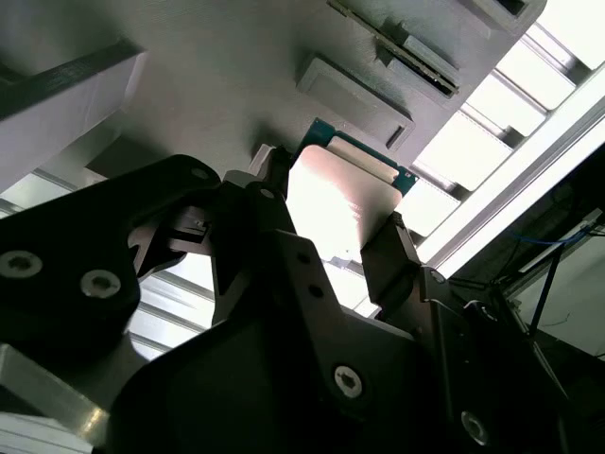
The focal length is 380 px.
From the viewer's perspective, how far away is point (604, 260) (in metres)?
1.099

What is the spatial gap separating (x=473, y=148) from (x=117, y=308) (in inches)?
7.62

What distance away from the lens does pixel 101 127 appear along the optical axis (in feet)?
0.637

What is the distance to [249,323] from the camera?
0.077 metres

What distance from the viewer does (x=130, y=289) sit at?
0.226 ft

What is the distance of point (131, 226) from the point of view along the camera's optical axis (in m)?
0.084

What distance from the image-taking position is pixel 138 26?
167 millimetres

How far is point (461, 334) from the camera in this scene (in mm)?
95

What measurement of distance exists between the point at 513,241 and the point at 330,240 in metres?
1.271

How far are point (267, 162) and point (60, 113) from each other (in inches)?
2.88

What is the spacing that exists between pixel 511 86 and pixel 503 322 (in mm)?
130

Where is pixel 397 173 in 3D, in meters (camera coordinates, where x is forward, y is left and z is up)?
(0.148, -0.038, 0.020)

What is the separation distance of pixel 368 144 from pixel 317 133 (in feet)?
0.177

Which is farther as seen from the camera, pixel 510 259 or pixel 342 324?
pixel 510 259

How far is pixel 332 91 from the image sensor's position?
0.562 ft

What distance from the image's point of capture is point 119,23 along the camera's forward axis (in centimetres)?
16.6

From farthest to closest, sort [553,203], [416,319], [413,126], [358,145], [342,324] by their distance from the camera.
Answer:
1. [553,203]
2. [413,126]
3. [358,145]
4. [416,319]
5. [342,324]

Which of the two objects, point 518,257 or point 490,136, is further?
point 518,257

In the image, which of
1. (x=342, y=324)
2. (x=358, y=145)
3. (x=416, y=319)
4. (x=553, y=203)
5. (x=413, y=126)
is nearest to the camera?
(x=342, y=324)

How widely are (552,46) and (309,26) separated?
115 millimetres

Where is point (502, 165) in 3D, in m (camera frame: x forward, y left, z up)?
(0.207, -0.112, 0.032)

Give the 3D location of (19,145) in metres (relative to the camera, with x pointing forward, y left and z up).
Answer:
(0.110, 0.084, 0.023)
